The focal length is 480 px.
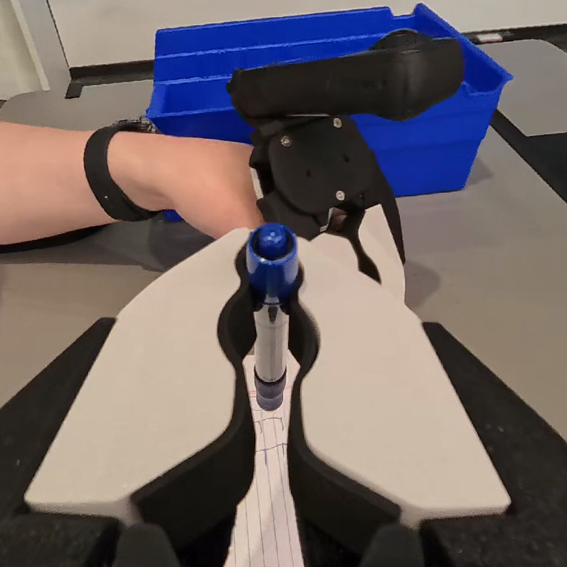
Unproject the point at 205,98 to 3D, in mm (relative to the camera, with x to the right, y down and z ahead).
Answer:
(-86, -205, 529)

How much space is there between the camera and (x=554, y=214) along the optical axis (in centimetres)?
40.1

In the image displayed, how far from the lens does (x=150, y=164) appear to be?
29.0 cm

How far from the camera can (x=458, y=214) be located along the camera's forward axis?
1.335ft

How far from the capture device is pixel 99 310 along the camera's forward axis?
1.127 feet

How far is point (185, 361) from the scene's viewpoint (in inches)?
3.29

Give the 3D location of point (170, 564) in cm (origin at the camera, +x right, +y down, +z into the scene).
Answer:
(-1.3, 3.2, 5.5)

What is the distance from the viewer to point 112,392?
0.077 meters

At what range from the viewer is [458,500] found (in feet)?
0.210

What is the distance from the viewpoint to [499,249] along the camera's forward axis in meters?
0.371

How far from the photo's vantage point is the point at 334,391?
0.079 meters
